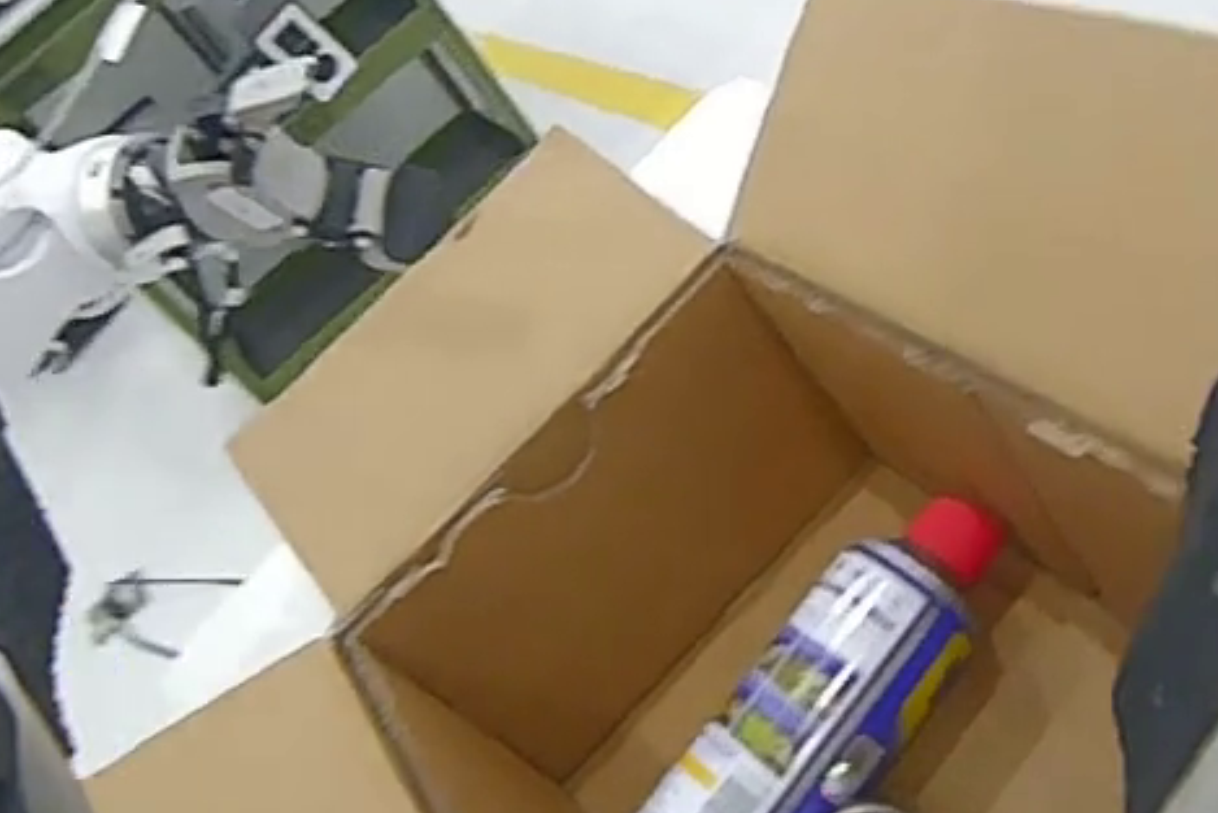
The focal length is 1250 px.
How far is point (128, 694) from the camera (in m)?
1.946
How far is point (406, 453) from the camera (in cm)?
54.8
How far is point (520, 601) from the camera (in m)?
0.542
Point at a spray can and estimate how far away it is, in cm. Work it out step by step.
Location: (853, 681)
Edges: (758, 660), (891, 759)
Apparent size = √((891 - 758)² + (759 - 660)²) = 166 px
Actual size ≈ 6.3 cm
Distance = focal length · actual size / apparent size = 1250 · 6.3 / 166 = 47.4 cm
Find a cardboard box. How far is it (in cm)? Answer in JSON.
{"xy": [562, 481], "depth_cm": 53.6}
